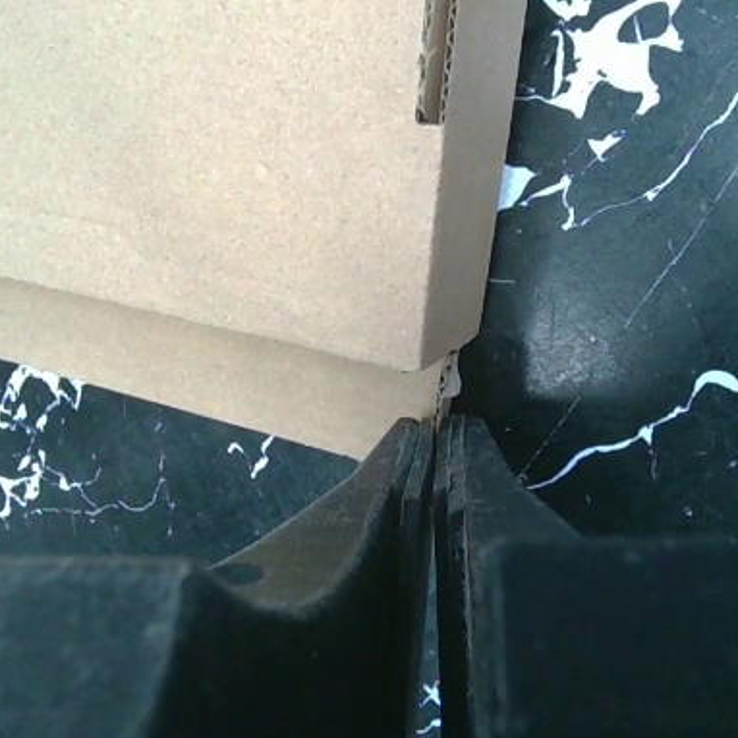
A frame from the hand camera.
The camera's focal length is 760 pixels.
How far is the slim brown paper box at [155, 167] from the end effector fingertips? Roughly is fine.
7 cm.
